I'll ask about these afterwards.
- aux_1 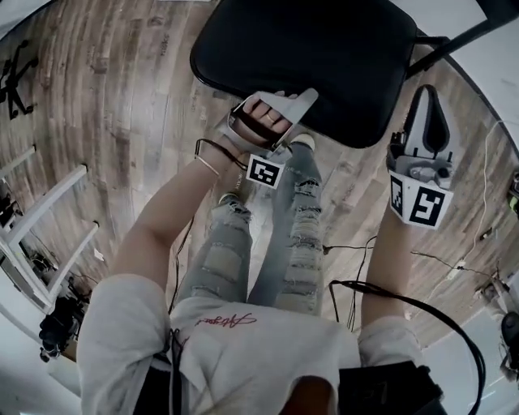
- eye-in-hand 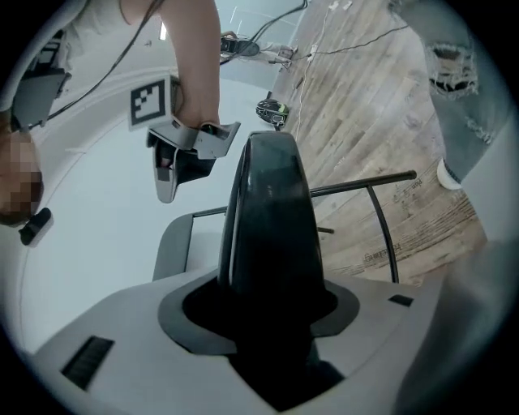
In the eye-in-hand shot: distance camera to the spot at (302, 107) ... 89.8 centimetres
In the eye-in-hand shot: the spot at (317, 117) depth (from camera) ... 68.2 centimetres
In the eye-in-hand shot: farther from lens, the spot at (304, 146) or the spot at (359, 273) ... the spot at (304, 146)
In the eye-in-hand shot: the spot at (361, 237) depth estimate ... 36.7 centimetres
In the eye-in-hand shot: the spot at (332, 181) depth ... 54.9 centimetres
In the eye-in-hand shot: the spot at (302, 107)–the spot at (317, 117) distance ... 36.5 centimetres
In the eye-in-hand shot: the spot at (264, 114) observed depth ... 123.8 centimetres
